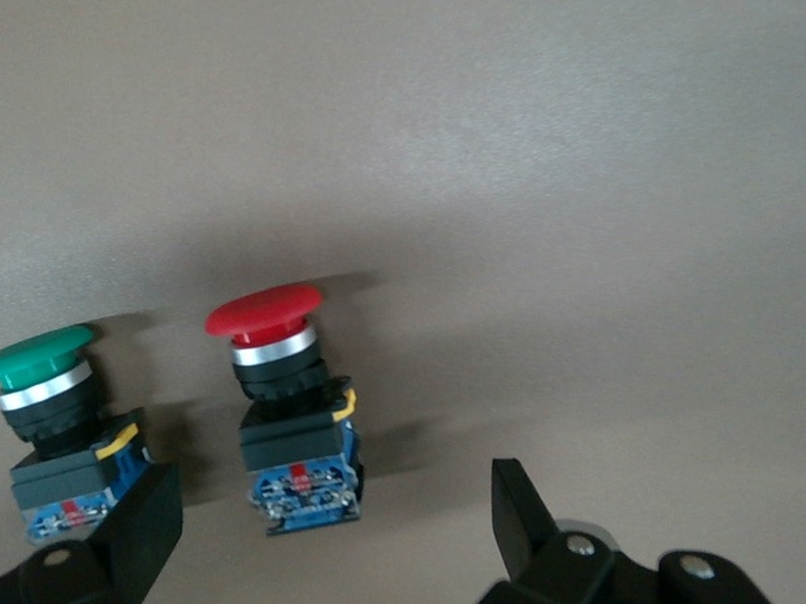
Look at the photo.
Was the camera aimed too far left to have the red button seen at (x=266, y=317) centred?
No
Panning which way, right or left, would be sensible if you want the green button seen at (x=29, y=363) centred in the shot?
Left
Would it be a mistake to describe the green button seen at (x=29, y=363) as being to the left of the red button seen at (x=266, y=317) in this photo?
No
